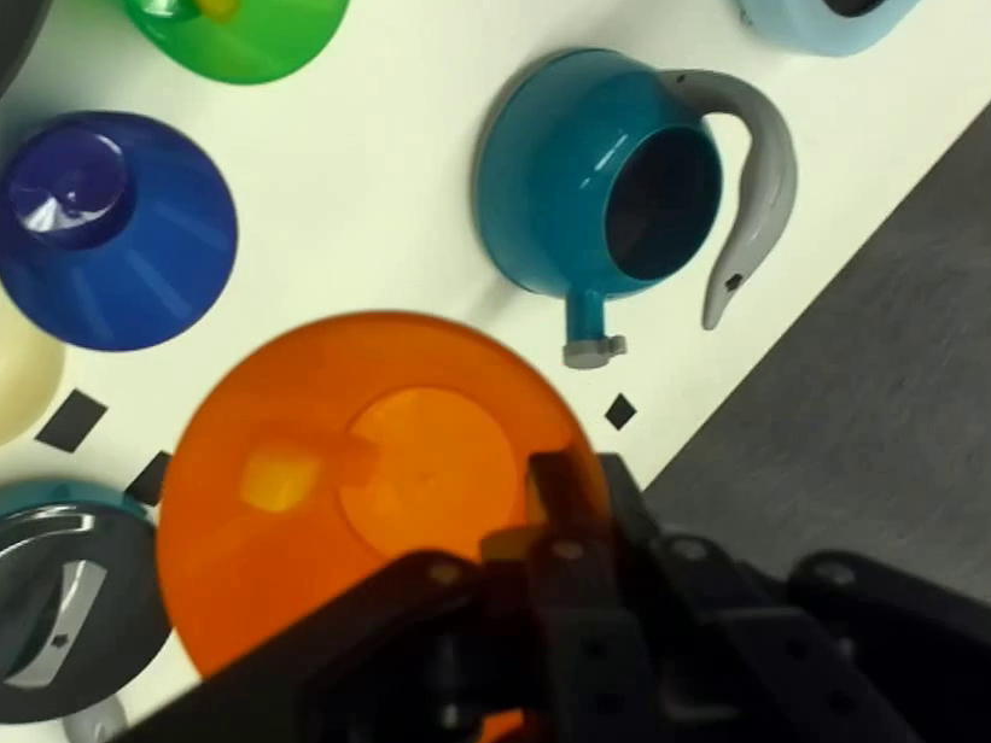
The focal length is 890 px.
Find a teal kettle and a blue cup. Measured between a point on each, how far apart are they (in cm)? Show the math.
Teal kettle: pixel (575, 177), depth ≈ 41.1 cm
Blue cup: pixel (115, 230), depth ≈ 28.8 cm
Gap across the image ≈ 17.9 cm
Depth gap = 41.1 − 28.8 = 12.3 cm
Straight-line distance = √(gap across the image² + depth gap²) = √(17.9² + 12.3²) = 21.7 cm
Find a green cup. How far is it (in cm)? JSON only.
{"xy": [235, 44], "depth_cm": 28.2}
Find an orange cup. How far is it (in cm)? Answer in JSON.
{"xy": [429, 467], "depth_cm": 18.0}
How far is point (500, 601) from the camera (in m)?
0.12
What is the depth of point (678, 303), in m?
0.57
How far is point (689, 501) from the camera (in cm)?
116.0
